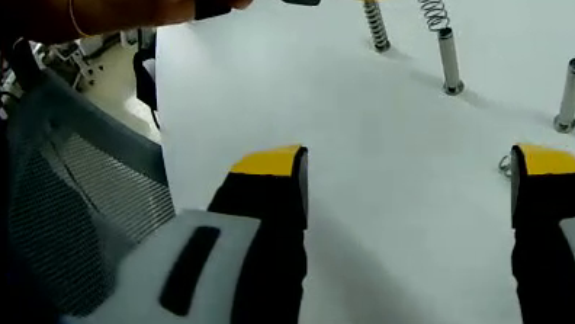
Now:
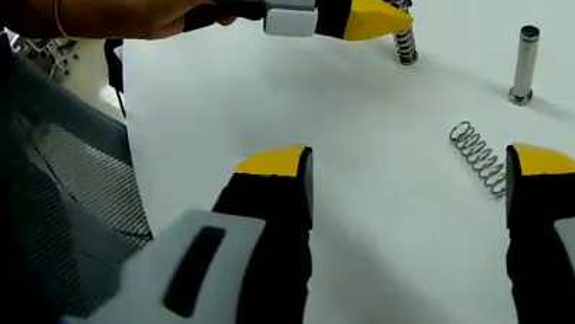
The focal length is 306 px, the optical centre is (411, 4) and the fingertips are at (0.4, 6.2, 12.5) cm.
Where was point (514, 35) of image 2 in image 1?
[561, 67]
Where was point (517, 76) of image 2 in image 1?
[563, 106]
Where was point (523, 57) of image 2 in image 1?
[570, 88]
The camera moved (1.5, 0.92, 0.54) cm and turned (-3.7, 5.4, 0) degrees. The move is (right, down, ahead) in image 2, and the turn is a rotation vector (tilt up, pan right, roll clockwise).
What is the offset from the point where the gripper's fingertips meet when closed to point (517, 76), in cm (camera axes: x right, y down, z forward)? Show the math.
Same point in image 1: (563, 106)
Lens distortion: too large to triangulate
Depth ≈ 18.2 cm
Right of the camera ≈ 6.8 cm
Down from the camera ≈ 4.6 cm
From the fingertips = (right, down, depth) − fingertips = (6.8, 4.6, 18.2) − (0.4, 6.2, 12.5) = (6.4, -1.6, 5.7) cm
Between the fingers? no
